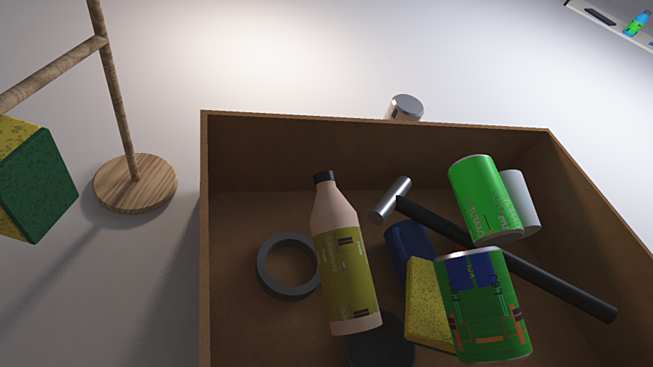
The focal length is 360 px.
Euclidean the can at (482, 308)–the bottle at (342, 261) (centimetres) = 15.5
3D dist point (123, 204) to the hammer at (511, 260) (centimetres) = 56.1
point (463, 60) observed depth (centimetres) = 113.4
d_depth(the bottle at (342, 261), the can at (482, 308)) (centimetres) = 6.9
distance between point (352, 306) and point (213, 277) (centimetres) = 20.8
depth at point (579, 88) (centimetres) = 122.1
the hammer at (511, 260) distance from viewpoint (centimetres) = 50.1
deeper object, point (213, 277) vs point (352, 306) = point (213, 277)
